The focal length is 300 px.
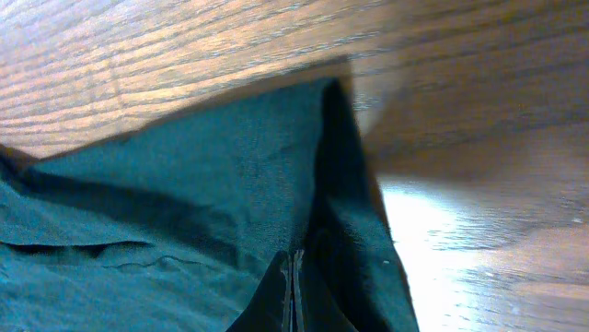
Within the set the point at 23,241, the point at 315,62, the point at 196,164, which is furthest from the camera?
the point at 23,241

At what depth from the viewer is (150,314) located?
20.2cm

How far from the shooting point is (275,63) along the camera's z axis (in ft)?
0.36

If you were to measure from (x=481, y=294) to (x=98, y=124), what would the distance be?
0.658ft

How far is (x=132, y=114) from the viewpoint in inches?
6.07

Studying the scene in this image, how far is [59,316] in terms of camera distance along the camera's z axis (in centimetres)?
26.2

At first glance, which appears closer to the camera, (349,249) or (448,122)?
(448,122)

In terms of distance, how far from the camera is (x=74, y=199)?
0.19 metres

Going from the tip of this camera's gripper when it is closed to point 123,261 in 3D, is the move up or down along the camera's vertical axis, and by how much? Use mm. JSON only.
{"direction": "down", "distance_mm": 27}

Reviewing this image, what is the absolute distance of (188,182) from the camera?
0.15 meters

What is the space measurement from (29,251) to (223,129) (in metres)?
0.23

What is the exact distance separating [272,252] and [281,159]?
44 mm

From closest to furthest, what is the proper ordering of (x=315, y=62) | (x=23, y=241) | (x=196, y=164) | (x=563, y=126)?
1. (x=563, y=126)
2. (x=315, y=62)
3. (x=196, y=164)
4. (x=23, y=241)

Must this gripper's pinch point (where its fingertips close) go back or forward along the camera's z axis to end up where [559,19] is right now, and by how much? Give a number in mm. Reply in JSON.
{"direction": "back", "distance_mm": 21}

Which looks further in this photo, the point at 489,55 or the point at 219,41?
the point at 219,41

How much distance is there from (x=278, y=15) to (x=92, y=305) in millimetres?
255

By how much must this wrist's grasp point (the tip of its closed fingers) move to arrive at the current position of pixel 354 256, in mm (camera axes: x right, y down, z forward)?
(26, 2, 26)

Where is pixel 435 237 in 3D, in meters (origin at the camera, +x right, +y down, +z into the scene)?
(0.051, 0.026, 0.105)

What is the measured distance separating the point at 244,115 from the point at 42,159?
0.594 feet

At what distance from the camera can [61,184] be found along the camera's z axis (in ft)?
0.65

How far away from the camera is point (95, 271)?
207 millimetres

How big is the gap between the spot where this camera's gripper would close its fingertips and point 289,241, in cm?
3.2

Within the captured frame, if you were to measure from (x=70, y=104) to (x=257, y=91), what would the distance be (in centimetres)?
13.1

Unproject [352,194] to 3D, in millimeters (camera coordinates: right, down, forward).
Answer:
(23, 11, 113)

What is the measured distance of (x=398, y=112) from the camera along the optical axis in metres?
0.10

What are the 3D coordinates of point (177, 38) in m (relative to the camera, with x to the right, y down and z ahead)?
(-0.049, -0.054, 0.127)
